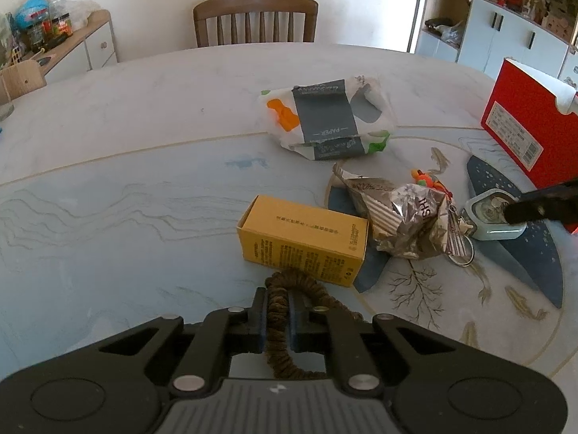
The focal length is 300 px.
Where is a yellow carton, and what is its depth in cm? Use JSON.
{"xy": [303, 237], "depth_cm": 16.2}
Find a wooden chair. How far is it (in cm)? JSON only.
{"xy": [256, 3], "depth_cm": 84.2}
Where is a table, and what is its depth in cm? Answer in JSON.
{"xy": [120, 197], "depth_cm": 22.2}
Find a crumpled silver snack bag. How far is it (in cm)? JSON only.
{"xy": [403, 218], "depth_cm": 16.0}
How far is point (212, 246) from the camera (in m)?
0.194
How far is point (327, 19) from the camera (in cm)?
100.1
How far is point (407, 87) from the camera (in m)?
0.379
